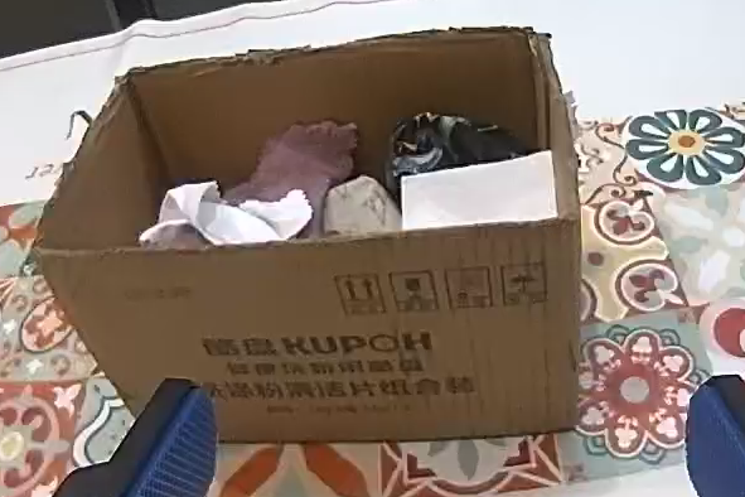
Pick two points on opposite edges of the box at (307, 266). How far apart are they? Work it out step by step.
Physical span ≈ 20.2 cm
Edges: (293, 51), (320, 439)
Span in the image = √((320 - 293)² + (439 - 51)²) = 389 px
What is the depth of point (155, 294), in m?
0.31
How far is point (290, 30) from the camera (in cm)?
76.2
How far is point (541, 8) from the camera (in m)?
0.73
